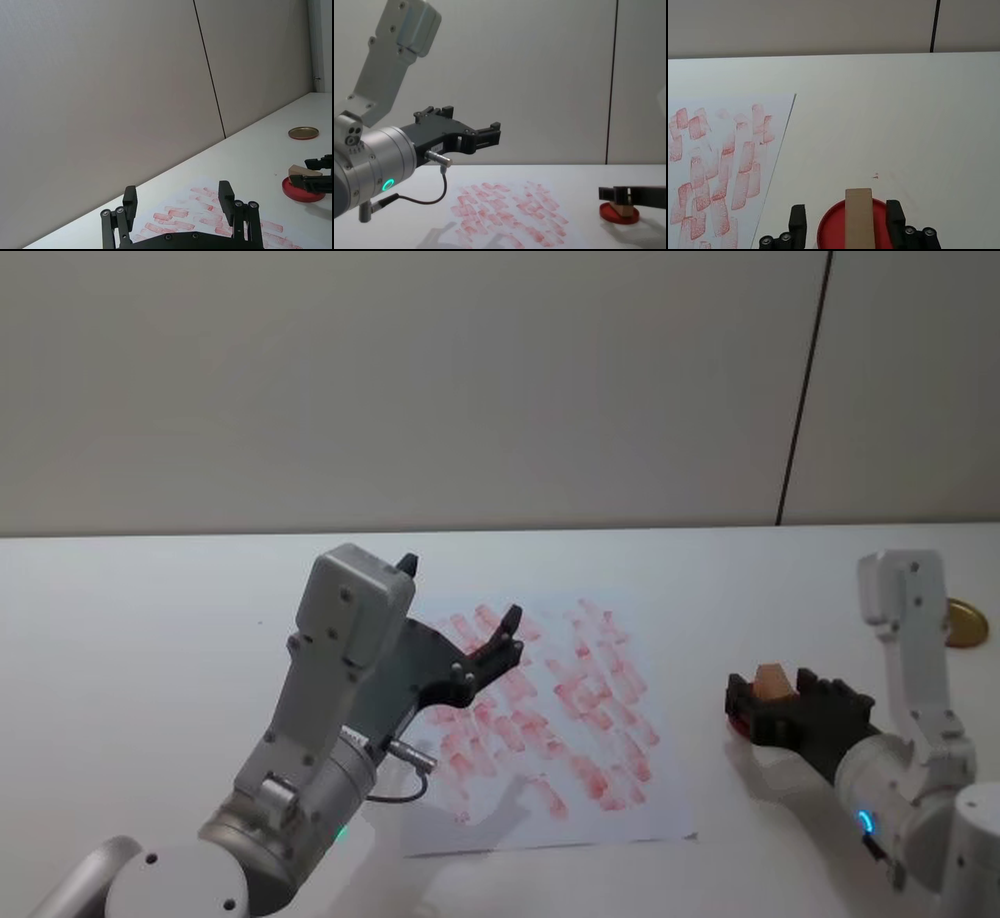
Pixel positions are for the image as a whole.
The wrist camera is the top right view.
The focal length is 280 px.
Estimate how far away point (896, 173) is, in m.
0.250
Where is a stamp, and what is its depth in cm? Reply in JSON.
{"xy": [858, 235], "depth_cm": 16.2}
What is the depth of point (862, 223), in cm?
16.6
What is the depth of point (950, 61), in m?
0.353
